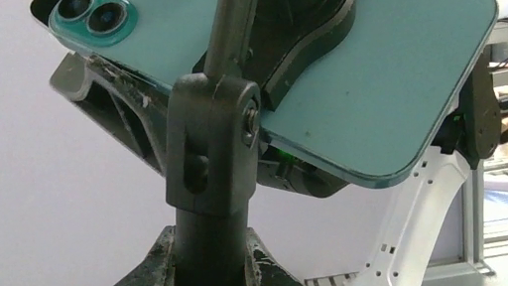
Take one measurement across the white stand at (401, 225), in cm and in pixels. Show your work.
Physical span ≈ 5.9 cm
Opposite edges: (383, 218), (436, 238)
Span in pixels = √((436 - 383)² + (238 - 218)²) = 57 px
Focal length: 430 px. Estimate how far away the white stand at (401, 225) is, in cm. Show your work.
Distance = focal length · physical span / span in pixels = 430 · 5.9 / 57 = 44.5 cm
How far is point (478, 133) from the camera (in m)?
0.449
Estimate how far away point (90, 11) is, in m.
0.141
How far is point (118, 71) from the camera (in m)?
0.143
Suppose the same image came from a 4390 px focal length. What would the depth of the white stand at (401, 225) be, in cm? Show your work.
Distance = focal length · physical span / span in pixels = 4390 · 5.9 / 57 = 454.4 cm
